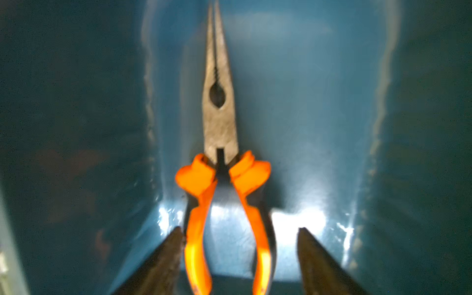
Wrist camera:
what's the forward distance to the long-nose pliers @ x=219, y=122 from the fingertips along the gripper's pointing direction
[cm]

3 cm

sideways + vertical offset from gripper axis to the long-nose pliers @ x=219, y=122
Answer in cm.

left 1 cm / up 5 cm

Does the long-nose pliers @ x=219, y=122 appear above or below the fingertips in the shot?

above

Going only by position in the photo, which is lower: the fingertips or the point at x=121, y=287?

the point at x=121, y=287

